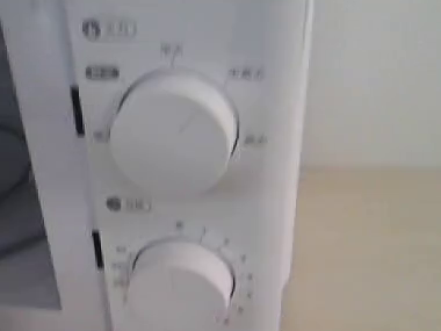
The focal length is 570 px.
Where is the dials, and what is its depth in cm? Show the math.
Location: (174, 132)
Edge pixels: (136, 184), (213, 87)
Size in the image = sqrt((213 - 136)^2 + (184 - 87)^2) = 124 px
Actual size: about 4.5 cm
Depth = focal length * actual size / size in the image = 570 * 4.5 / 124 = 20.7 cm
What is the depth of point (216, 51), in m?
0.194
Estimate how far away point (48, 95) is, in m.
0.251
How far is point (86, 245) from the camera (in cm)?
29.6
